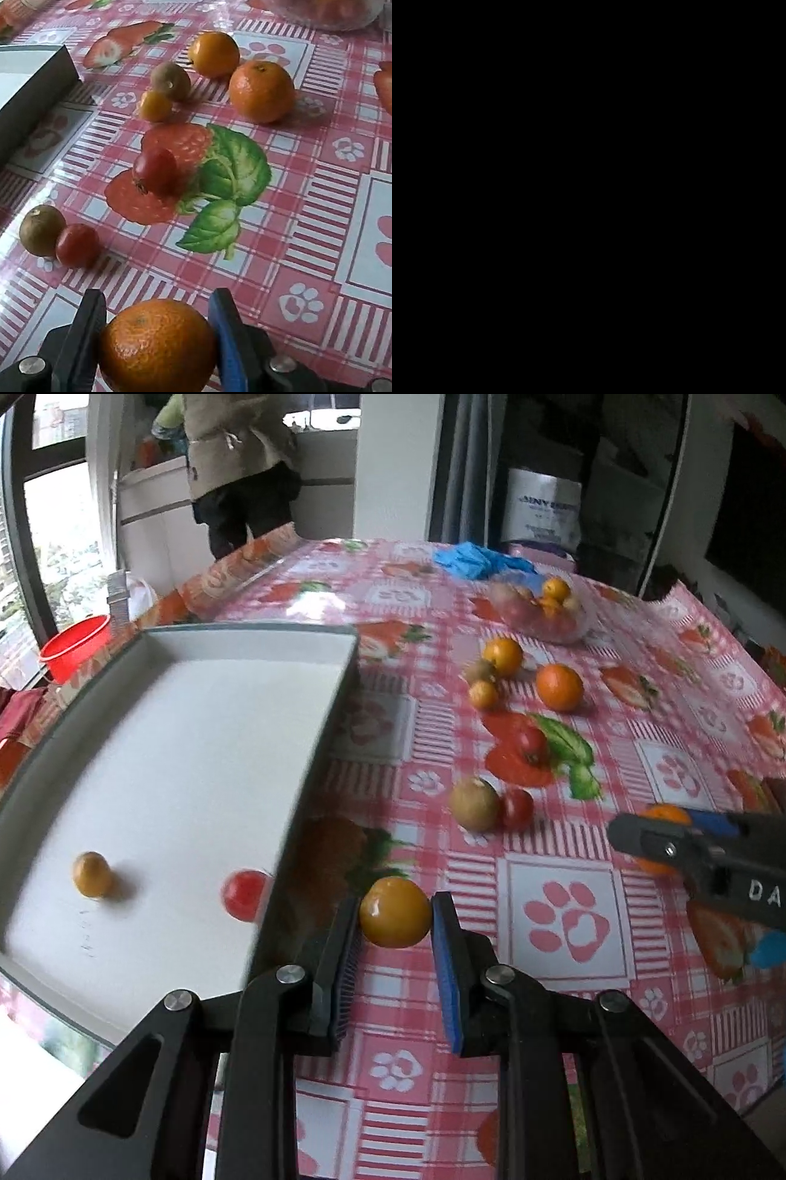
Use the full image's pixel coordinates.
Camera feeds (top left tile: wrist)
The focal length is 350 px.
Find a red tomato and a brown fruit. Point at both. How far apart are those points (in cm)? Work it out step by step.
Red tomato: pixel (77, 246), depth ~ 16.4 cm
Brown fruit: pixel (42, 230), depth ~ 16.7 cm
Offset in the image plane ~ 2.0 cm
Depth offset = 16.7 - 16.4 = 0.3 cm
Total distance = sqrt(offset in the image plane**2 + depth offset**2) = sqrt(2.0**2 + 0.3**2) = 2.0 cm
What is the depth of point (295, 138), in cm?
18.5
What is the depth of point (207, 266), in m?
0.157
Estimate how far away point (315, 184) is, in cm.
16.5
